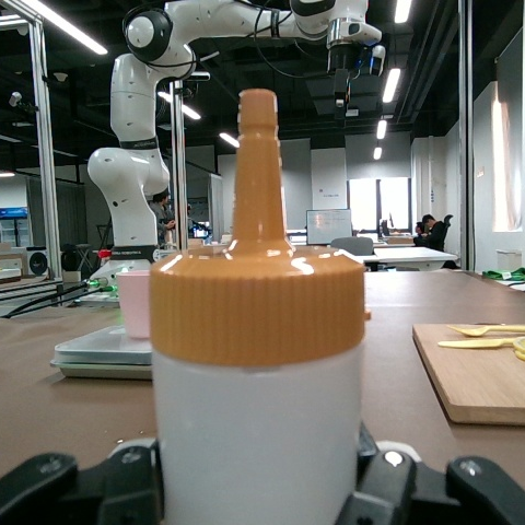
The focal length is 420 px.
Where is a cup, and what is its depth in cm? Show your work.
Location: (132, 283)
Endpoints: (132, 270), (132, 337)
Apparent span = 337 - 270 = 67 px
Real span ≈ 8.8 cm
Depth = focal length × real span / apparent span = 420 × 8.8 / 67 = 55.2 cm
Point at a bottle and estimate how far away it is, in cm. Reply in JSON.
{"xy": [259, 322], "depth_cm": 8.3}
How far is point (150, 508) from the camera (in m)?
0.09
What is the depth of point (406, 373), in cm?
49.7
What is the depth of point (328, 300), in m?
0.09
